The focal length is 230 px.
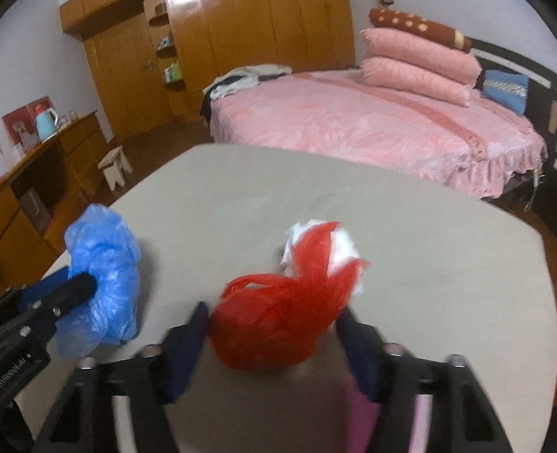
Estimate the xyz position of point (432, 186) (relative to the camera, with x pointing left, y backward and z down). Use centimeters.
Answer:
(-18.3, -23.2, -5.0)

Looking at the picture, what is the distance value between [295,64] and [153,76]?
6.315 feet

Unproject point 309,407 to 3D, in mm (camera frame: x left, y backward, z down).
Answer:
(-18, -98, 97)

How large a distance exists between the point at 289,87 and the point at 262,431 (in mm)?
1201

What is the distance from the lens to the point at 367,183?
0.245 m

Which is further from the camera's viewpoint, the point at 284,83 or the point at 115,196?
the point at 115,196

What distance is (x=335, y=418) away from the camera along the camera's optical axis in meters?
0.091

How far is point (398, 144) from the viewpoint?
451mm

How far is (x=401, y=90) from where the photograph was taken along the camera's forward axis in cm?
89.9

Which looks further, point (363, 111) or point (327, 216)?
point (363, 111)

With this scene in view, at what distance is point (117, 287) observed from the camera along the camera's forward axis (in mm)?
121

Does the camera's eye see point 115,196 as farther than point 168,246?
Yes

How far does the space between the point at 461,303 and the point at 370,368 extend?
0.397 ft

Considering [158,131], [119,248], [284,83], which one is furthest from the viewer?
[158,131]

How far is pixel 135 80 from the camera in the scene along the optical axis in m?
2.335

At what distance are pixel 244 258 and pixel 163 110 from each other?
349.9cm

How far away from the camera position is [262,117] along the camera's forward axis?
61.1 centimetres

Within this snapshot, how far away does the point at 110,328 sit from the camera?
11.2 cm

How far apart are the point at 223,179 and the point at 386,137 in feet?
1.289

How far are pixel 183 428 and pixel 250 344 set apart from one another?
0.246 feet

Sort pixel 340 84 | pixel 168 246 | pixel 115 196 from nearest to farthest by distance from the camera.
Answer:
pixel 168 246
pixel 340 84
pixel 115 196

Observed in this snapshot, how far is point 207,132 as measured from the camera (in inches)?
85.70

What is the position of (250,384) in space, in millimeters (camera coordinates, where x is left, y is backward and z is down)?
(16, -111, 90)
